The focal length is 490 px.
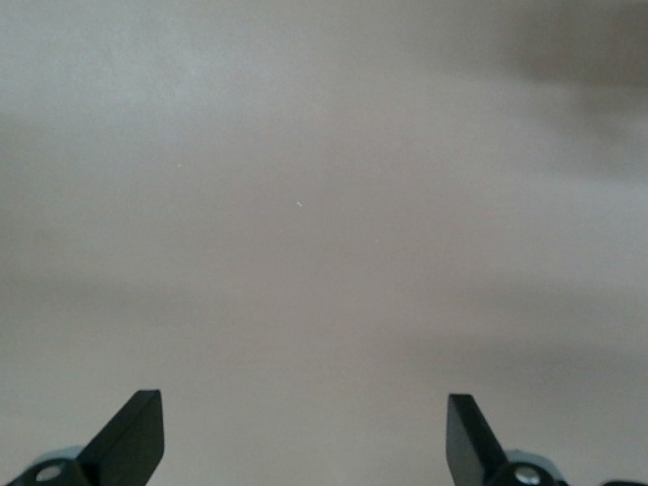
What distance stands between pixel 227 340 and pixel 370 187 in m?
0.261

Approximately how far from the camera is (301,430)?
2.073 feet

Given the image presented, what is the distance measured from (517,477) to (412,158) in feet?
1.585

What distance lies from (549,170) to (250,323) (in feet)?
1.322

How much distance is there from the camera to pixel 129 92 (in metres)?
0.571

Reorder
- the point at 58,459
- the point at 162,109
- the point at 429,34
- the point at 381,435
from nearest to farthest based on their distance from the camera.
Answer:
1. the point at 58,459
2. the point at 429,34
3. the point at 162,109
4. the point at 381,435

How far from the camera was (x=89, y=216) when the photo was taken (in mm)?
603

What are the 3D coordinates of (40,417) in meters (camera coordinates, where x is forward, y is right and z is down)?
(0.659, -0.376, 0.232)

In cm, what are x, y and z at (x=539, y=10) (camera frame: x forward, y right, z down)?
(51.8, 23.9, -25.8)

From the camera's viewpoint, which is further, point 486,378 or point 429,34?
point 486,378

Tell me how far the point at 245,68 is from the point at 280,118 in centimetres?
6.9

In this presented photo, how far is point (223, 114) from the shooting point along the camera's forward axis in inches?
22.33

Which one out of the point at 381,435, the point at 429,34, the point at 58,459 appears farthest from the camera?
the point at 381,435

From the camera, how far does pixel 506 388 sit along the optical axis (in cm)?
59.9

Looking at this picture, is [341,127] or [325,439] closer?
[341,127]

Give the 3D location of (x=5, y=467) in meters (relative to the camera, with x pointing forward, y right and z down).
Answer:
(0.677, -0.431, 0.305)

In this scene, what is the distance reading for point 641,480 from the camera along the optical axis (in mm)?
607

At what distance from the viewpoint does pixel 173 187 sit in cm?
58.8

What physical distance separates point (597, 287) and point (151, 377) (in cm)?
56.7

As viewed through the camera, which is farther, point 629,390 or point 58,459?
point 629,390

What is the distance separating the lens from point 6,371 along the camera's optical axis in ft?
2.133

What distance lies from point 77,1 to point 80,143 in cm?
16.1

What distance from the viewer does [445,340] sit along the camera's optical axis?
59.4 centimetres
